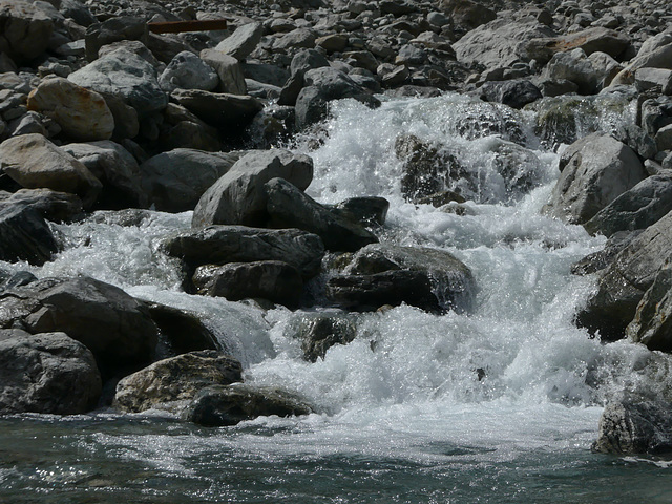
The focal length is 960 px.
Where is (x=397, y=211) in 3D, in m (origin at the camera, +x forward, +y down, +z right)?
(14.41, -0.61, 0.92)

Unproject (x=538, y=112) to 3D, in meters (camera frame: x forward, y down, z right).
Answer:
(17.47, -2.53, 3.68)

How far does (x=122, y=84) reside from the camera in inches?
637

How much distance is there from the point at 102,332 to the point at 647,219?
7368 millimetres

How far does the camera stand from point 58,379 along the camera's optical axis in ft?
25.8

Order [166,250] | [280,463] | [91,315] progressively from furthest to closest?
1. [166,250]
2. [91,315]
3. [280,463]

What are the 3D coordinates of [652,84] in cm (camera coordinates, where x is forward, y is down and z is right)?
(1633, -285, 539)

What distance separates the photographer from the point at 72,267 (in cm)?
1159

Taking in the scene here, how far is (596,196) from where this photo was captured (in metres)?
13.8

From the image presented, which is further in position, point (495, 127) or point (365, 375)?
point (495, 127)

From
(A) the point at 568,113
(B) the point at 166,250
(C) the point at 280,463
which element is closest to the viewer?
(C) the point at 280,463

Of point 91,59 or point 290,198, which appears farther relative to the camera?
point 91,59

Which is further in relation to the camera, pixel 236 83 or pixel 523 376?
pixel 236 83

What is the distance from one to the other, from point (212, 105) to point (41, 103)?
351 centimetres

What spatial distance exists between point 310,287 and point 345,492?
617cm

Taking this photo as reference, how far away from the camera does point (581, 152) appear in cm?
1450

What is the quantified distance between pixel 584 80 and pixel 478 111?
3.37 meters

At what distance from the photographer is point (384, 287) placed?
1106cm

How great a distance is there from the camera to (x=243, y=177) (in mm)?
12469

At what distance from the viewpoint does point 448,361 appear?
927 cm

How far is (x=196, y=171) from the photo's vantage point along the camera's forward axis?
49.4ft

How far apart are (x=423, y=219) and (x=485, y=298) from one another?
2.76 m

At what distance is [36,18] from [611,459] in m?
16.7
